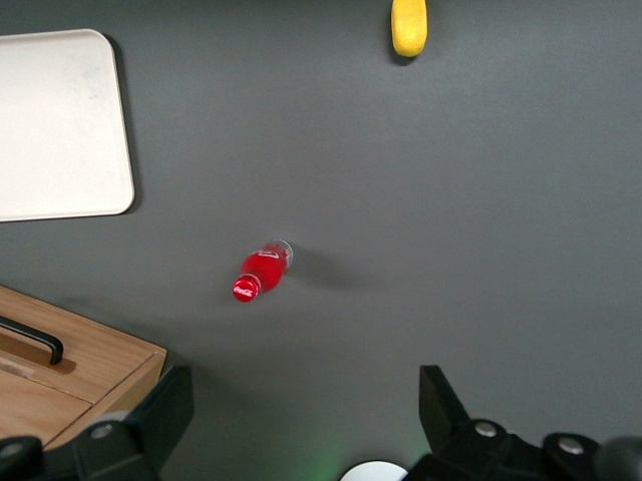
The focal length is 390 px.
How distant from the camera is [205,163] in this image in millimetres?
595

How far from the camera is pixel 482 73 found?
1.831 ft

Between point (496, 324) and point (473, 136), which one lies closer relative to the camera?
point (473, 136)

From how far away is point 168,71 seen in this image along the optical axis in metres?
0.575

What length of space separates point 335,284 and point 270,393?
0.222 meters

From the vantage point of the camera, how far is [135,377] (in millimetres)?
561

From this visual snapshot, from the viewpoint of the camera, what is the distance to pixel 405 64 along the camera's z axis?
56.0cm

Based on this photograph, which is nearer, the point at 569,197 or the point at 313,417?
the point at 569,197

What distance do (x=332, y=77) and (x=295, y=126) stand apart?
9.0 cm

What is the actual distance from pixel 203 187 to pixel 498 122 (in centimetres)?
45.7

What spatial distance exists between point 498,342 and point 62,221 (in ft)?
2.397

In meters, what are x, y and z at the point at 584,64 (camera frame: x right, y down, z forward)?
(0.372, -0.255, 0.551)

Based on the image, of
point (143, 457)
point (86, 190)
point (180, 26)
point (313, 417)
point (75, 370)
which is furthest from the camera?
point (313, 417)

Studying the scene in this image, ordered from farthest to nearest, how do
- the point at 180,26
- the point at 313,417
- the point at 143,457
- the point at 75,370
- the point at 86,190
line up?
the point at 313,417 → the point at 86,190 → the point at 180,26 → the point at 75,370 → the point at 143,457

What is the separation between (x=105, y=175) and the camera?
604mm

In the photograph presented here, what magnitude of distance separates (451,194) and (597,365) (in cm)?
37.2

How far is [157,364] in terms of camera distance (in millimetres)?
623

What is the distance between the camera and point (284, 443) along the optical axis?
668 mm

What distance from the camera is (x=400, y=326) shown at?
62.5 centimetres

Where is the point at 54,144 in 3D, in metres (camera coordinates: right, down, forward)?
(-0.424, -0.151, 0.599)

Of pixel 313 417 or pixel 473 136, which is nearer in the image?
pixel 473 136

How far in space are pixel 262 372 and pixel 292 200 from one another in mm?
292

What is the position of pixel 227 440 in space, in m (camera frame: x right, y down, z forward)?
(-0.172, 0.349, 0.671)
